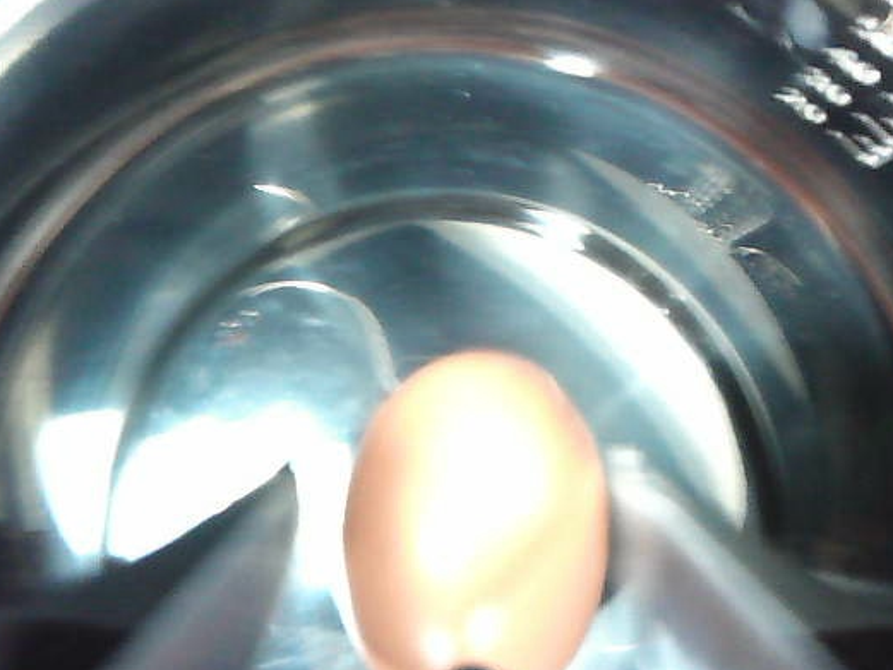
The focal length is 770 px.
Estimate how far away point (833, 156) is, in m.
0.131
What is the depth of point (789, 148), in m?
0.137
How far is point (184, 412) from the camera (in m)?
0.170
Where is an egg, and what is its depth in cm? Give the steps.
Pixel: (473, 520)
Edges: (344, 535), (609, 517)
Span in pixels = √((609 - 344)² + (535 - 517)²) = 266 px
Real span ≈ 3.8 cm
Depth = focal length · real span / span in pixels = 770 · 3.8 / 266 = 11.0 cm
